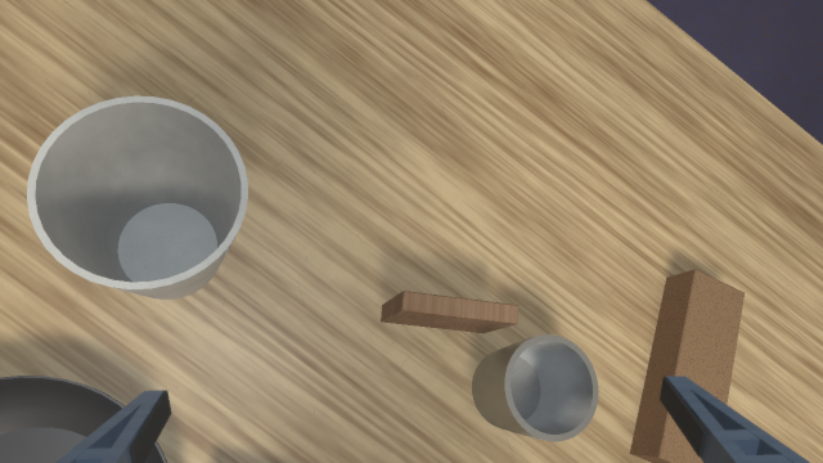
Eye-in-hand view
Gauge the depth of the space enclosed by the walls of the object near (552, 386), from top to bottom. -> 6 cm
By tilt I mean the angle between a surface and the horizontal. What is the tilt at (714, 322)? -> 0 deg
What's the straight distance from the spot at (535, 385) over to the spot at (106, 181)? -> 28 cm
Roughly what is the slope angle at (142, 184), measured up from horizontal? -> 83 deg
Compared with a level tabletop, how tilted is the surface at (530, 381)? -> 1 deg
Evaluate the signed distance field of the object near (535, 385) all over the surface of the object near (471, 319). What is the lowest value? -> 1 cm
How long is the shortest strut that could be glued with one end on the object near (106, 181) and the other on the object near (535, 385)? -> 16 cm
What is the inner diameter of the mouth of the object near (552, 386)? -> 5 cm
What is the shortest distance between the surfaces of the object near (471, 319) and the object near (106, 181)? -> 9 cm
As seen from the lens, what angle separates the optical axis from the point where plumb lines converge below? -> 22 deg
